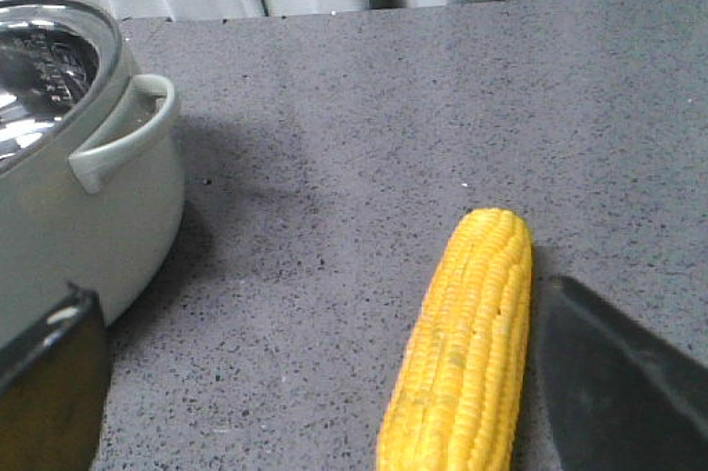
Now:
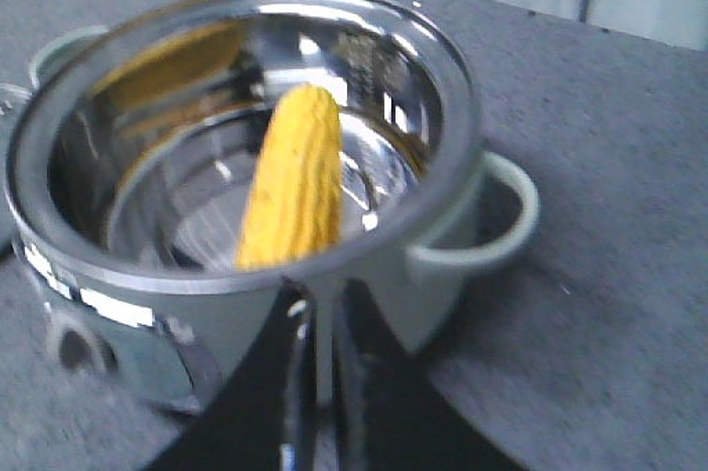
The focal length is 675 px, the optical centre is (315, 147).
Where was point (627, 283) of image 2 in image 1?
[326, 180]
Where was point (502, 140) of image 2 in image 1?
[214, 113]
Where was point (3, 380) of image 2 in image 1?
out of view
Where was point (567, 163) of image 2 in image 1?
[268, 114]
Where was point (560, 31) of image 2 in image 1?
[249, 26]
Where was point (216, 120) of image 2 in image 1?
out of view
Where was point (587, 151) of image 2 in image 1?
[282, 101]
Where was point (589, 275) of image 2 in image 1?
[296, 185]
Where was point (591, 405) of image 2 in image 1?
[310, 273]
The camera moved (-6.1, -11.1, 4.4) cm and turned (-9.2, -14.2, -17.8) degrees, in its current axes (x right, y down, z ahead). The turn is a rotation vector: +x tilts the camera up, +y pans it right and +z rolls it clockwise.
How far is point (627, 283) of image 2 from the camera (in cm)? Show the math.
Same point in image 1: (326, 180)
Lens distortion: small
Without the rotation = (326, 180) rotated by (9.2, 14.2, 17.8) degrees = (502, 100)
Shift in y = 100 - 283 = -183 px
Pixels from centre = 100 - 147 = -47 px
Depth = (focal length * move down - pixels from centre * move ahead) / shift = (675 * (-11.1) - (-47) * 4.4) / (-183) = (-7492.5 - (-206.8)) / (-183) = -7285.7 / (-183) = 39.8 cm
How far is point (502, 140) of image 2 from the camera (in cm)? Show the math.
Same point in image 1: (214, 113)
Lens distortion: small
Without the rotation = (214, 113) rotated by (9.2, 14.2, 17.8) degrees = (412, 0)
Shift in y = 0 - 140 = -140 px
Pixels from centre = 0 - 147 = -147 px
Depth = (focal length * move down - pixels from centre * move ahead) / shift = (675 * (-11.1) - (-147) * 4.4) / (-140) = (-7492.5 - (-646.8)) / (-140) = -6845.7 / (-140) = 48.9 cm
